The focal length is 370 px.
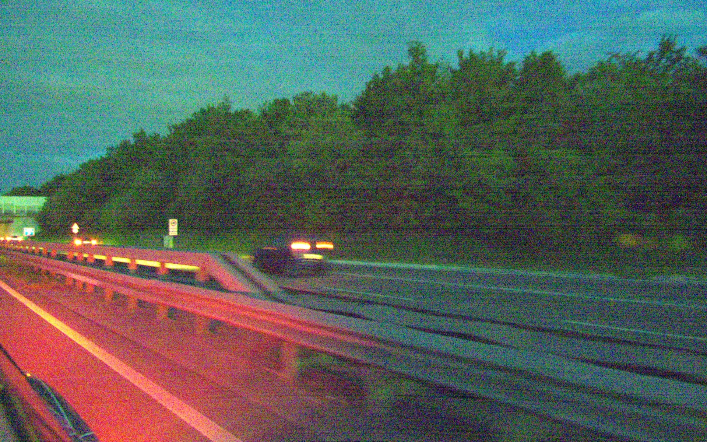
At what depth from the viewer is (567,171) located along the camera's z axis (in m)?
20.8

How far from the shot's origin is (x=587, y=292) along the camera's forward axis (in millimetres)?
9815

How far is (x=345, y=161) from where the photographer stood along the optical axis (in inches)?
987

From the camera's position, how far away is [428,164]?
850 inches

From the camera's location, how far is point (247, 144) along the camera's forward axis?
35074 millimetres

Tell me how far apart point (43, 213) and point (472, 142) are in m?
86.5

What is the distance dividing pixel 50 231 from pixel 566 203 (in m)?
88.0

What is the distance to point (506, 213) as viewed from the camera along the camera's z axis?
19.1 meters

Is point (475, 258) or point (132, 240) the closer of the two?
point (475, 258)

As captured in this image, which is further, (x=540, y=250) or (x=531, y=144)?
(x=531, y=144)

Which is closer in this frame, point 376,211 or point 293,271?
point 293,271

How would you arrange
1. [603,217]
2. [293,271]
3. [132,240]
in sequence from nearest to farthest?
[293,271], [603,217], [132,240]

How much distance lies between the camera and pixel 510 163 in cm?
1994

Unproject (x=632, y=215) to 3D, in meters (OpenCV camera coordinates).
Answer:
(13.71, -0.20, 17.73)

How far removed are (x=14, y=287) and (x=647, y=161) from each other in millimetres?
25398

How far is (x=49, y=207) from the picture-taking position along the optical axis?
2837 inches

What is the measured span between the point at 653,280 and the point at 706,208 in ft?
25.3

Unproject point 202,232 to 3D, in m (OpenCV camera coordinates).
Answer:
(-15.49, 1.32, 39.14)

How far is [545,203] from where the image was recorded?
17.8 metres

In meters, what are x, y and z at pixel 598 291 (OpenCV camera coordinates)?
(6.84, 1.90, 10.02)

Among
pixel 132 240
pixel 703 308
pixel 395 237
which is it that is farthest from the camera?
pixel 132 240

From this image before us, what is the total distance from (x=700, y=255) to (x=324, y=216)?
67.9 feet

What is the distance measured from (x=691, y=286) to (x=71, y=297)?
17.3m
